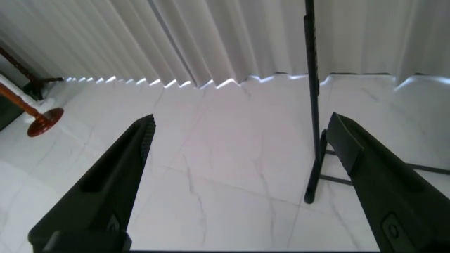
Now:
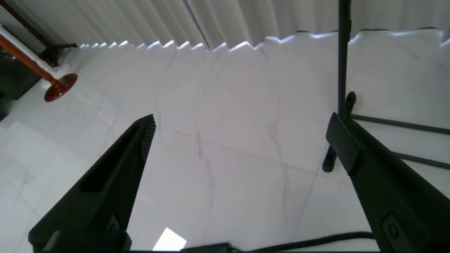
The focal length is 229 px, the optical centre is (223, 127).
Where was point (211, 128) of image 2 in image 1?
[201, 164]
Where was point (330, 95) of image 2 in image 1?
[308, 131]
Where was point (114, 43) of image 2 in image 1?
[102, 78]
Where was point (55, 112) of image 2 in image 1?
[40, 148]
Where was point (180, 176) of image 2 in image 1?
[172, 212]
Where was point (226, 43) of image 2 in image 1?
[213, 81]
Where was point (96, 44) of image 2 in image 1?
[83, 78]
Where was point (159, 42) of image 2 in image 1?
[146, 80]
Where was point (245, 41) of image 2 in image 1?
[230, 78]
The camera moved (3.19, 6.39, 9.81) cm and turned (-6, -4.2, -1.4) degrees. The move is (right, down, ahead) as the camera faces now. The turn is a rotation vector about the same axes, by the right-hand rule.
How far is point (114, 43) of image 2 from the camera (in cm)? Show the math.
Match in image 1: (102, 78)
Lens distortion: small
Without the rotation = (102, 78) rotated by (6, 4.2, 1.4) degrees = (121, 52)
Parallax in y = 52 - 43 = 9 px, too small to triangulate
Estimated depth ≈ 241.4 cm
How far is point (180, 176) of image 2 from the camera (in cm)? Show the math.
Match in image 1: (172, 212)
Lens distortion: small
Without the rotation = (172, 212) rotated by (6, 4.2, 1.4) degrees = (189, 184)
Parallax in x = 189 - 180 = 9 px, too small to triangulate
Estimated depth ≈ 116.9 cm
